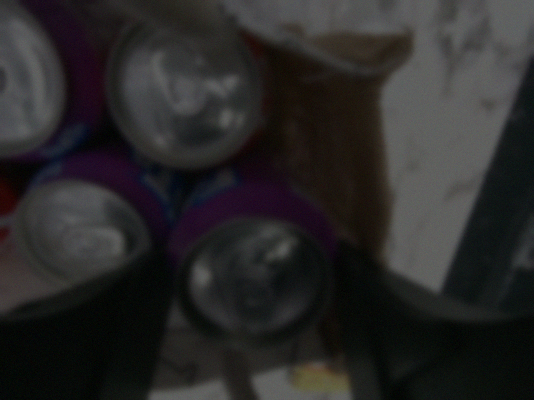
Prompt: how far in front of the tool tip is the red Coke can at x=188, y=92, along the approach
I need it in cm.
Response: Approx. 2.2 cm.

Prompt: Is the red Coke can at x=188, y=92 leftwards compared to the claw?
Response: Yep.

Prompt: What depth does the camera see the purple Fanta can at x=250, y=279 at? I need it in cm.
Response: Approx. 11.3 cm.

